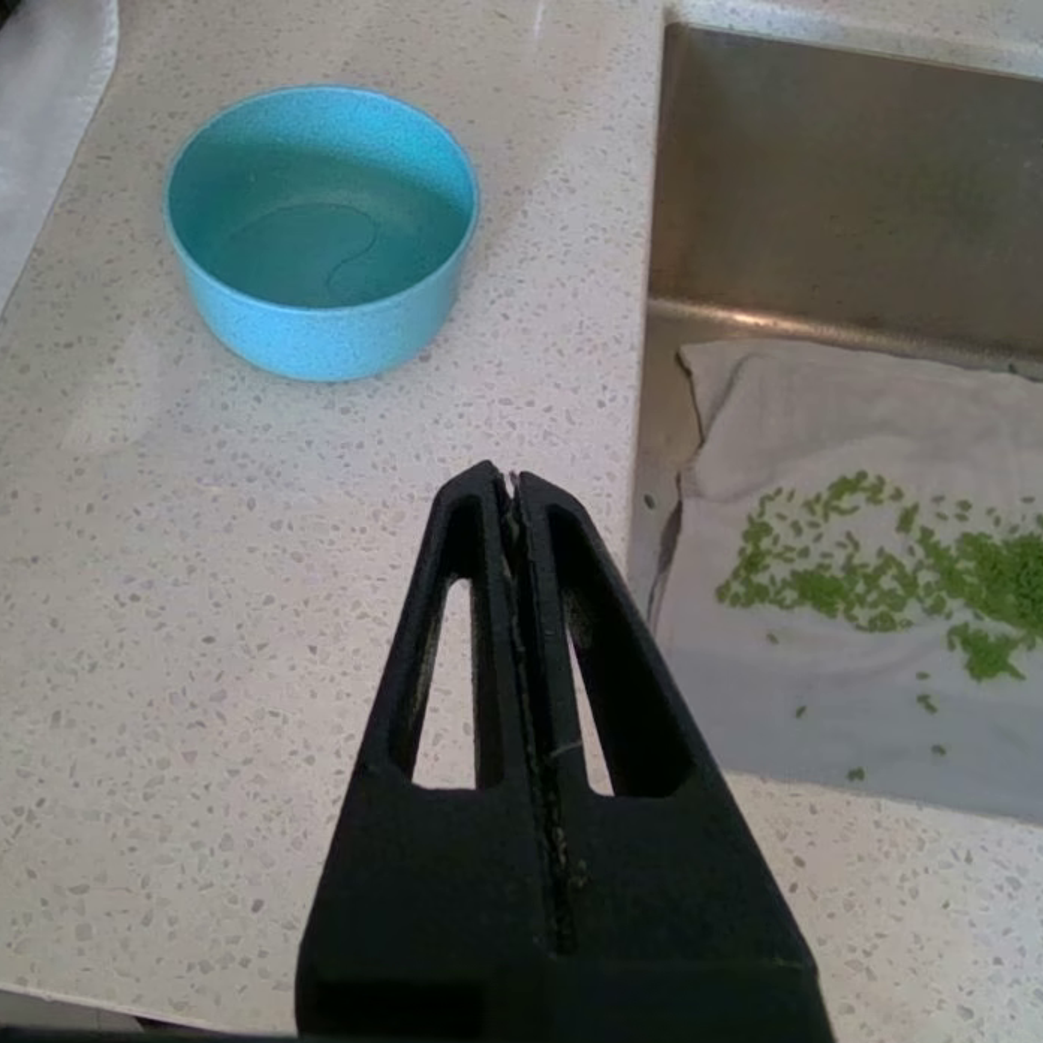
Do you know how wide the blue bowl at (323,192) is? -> About 11.2 centimeters.
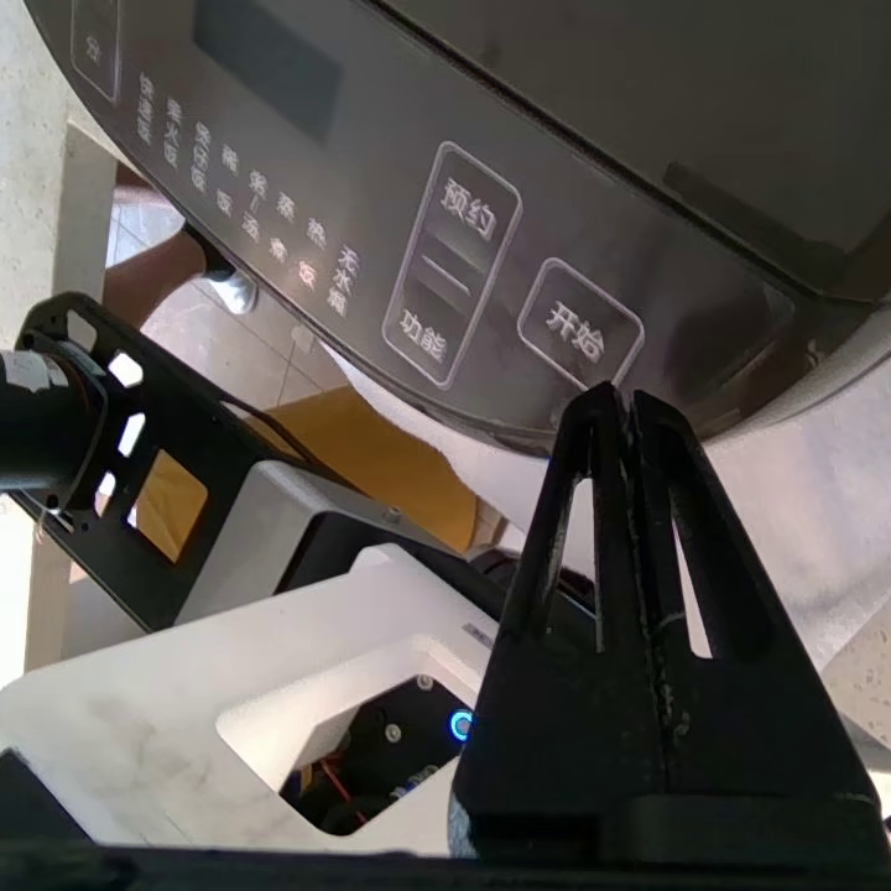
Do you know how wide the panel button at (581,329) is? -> About 2.3 centimeters.
